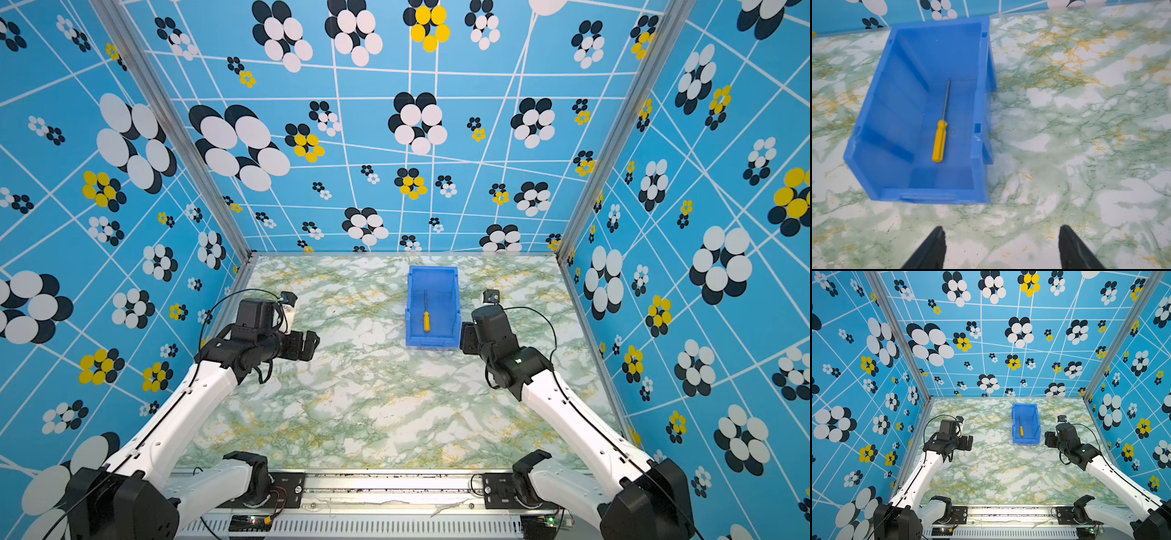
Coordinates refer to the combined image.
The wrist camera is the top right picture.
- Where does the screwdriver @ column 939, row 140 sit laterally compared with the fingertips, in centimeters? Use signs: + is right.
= -9.2
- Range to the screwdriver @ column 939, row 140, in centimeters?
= 29.6
